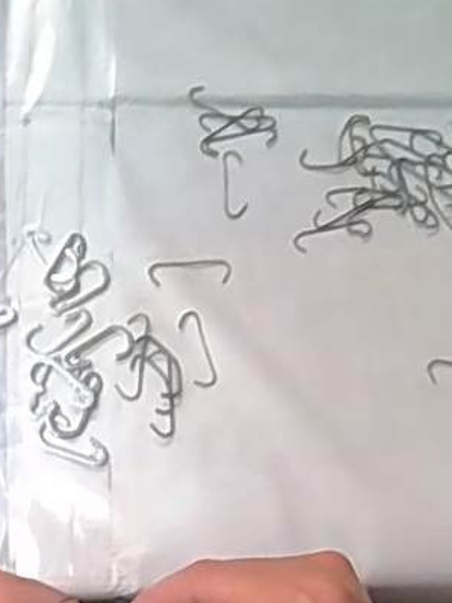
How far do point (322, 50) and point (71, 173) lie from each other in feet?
0.516

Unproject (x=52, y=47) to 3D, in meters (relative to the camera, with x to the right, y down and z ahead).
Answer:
(-0.097, -0.140, 0.471)

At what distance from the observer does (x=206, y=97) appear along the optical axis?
47.1cm

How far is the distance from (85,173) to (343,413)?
18.2cm

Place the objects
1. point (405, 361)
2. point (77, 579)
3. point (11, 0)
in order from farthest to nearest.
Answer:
point (11, 0), point (405, 361), point (77, 579)

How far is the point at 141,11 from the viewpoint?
1.606 feet

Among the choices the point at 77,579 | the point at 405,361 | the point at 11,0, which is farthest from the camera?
the point at 11,0

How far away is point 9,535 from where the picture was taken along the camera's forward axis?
1.216ft

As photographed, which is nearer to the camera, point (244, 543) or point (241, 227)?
point (244, 543)

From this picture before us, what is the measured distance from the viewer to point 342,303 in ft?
1.439

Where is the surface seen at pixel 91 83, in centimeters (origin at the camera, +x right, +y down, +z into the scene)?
(-7.4, -11.8, 46.5)

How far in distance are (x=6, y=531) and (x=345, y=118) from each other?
0.282 meters

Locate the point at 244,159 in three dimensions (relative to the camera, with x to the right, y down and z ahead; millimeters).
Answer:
(9, -75, 461)

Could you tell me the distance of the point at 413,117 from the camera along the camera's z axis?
485 mm

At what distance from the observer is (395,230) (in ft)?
1.497

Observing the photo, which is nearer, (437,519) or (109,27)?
(437,519)

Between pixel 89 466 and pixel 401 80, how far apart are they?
0.894ft

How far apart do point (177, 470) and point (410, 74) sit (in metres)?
0.257

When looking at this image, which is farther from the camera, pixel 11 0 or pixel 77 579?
pixel 11 0

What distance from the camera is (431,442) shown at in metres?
0.417

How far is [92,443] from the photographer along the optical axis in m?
0.391

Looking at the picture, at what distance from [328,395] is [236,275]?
7.6 centimetres

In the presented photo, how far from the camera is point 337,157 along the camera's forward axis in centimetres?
47.1
